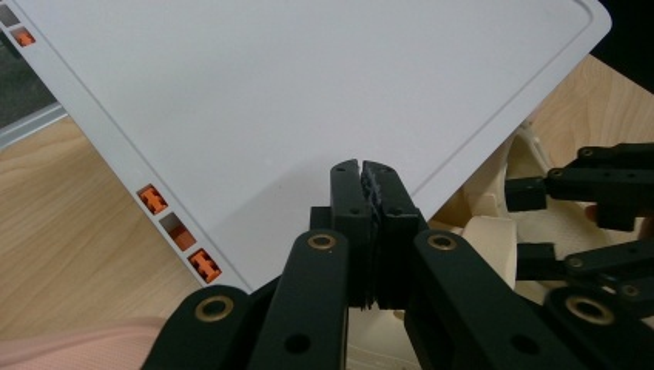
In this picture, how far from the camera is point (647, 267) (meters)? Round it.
0.15
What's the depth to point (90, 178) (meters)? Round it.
0.28
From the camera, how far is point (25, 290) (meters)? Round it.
0.23
